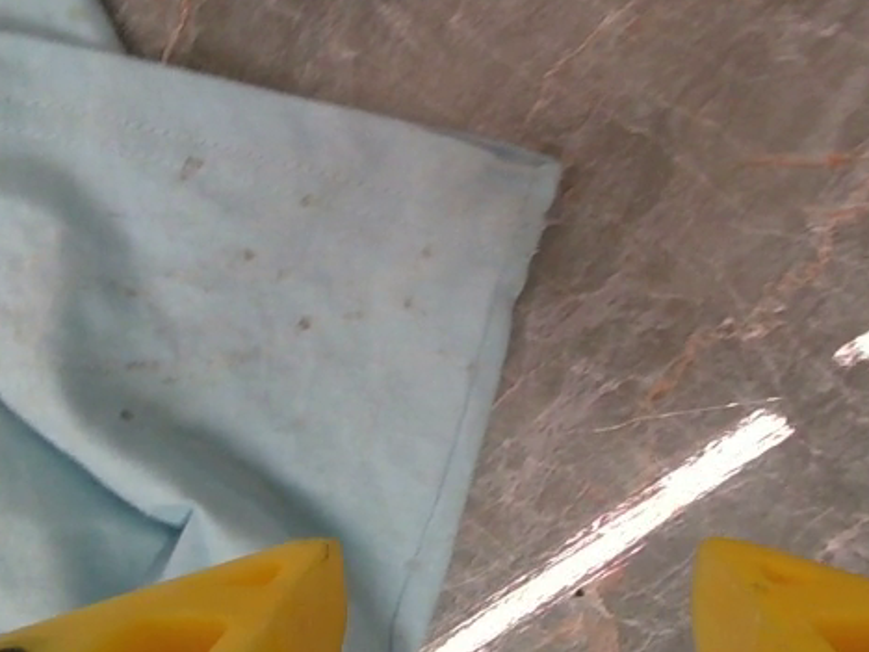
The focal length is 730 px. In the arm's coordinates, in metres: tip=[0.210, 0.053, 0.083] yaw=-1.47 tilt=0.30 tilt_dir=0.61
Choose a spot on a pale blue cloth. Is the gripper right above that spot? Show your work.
Pale blue cloth: at (212, 305)
Spot straight below the gripper: (564, 394)
Gap right in the picture ≈ -0.082 m
Gap up in the picture ≈ 0.019 m
Picture right, in the arm's axes = (cos(yaw), sin(yaw)) = (cos(-1.47), sin(-1.47)) = (0.101, -0.995)
Picture up, in the arm's axes = (-sin(yaw), cos(yaw)) = (0.995, 0.101)
Move = gap right × picture right + gap up × picture up = -0.082 × (0.101, -0.995) + 0.019 × (0.995, 0.101) = (0.011, 0.084) m
Goal = tip + move = (0.210, 0.053) + (0.011, 0.084) = (0.221, 0.137) m
Length of the move = √(0.011² + 0.084²) = 0.085 m
Lined up (within 0.02 m)? 0.085 ≥ 0.02, so no
